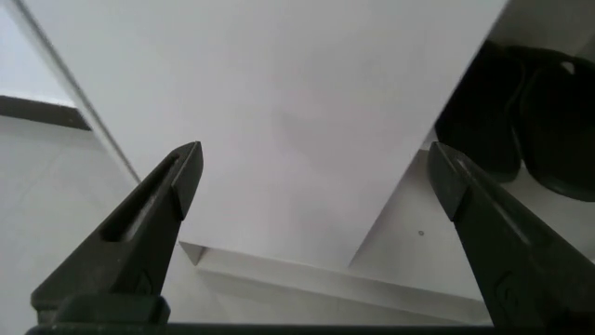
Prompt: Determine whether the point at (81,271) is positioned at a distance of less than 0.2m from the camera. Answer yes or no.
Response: yes

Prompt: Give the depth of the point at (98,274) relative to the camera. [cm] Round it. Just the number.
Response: 6

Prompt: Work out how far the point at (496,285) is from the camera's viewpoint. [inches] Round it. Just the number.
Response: 3

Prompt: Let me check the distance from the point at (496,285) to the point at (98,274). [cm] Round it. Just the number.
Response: 10

